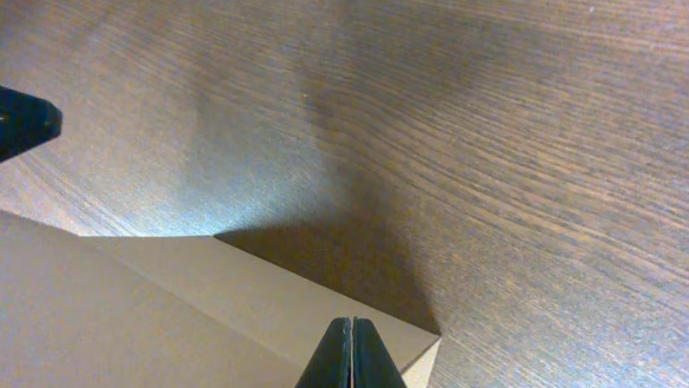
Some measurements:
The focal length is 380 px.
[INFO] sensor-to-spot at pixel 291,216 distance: 0.270 meters
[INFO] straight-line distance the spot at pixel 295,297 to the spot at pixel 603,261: 0.157 meters
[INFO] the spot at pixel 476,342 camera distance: 0.204 meters
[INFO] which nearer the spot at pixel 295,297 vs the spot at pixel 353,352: the spot at pixel 353,352
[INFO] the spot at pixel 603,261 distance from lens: 0.178 meters
